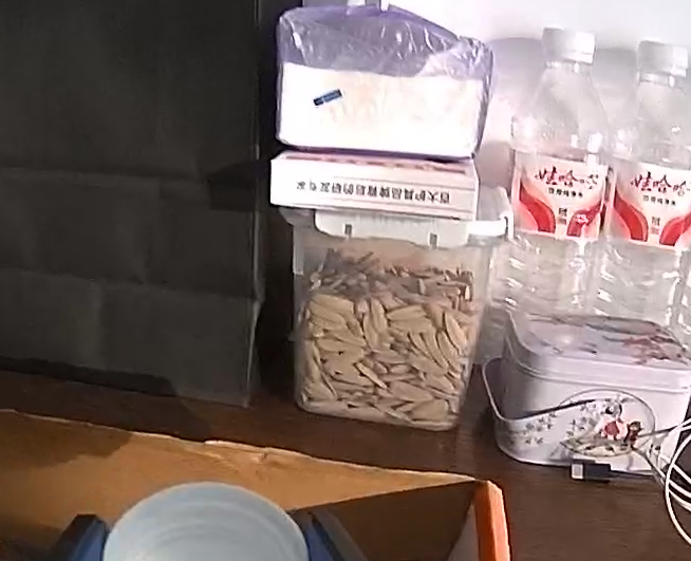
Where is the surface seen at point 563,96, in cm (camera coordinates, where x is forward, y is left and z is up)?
(45.8, -13.5, 11.2)

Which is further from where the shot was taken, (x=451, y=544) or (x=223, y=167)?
(x=223, y=167)

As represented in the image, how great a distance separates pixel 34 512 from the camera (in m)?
0.28

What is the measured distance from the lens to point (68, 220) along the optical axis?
17.33 inches

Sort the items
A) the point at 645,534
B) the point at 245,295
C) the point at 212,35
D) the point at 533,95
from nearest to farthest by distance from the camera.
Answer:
the point at 645,534 → the point at 212,35 → the point at 245,295 → the point at 533,95

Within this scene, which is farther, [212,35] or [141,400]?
[141,400]

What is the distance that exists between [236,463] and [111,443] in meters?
0.05

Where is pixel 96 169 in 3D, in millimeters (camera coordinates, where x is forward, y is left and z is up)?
(430, 140, 65)

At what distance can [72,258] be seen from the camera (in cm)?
44.5

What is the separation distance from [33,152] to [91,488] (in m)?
0.24

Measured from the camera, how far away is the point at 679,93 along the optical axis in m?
0.46

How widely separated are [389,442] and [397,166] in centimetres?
15.0

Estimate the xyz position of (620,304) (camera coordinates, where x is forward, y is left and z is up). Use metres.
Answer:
(0.471, -0.173, -0.012)

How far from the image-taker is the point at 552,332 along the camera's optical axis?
1.391 ft

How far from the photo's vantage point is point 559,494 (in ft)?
1.25

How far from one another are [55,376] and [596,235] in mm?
344

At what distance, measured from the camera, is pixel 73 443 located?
0.874 ft

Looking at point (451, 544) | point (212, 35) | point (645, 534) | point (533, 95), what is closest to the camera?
point (451, 544)

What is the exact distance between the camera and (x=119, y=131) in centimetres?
42.2

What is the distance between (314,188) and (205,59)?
99mm

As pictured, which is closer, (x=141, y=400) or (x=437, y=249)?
(x=437, y=249)

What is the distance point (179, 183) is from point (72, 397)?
142 mm

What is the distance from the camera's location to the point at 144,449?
264 millimetres
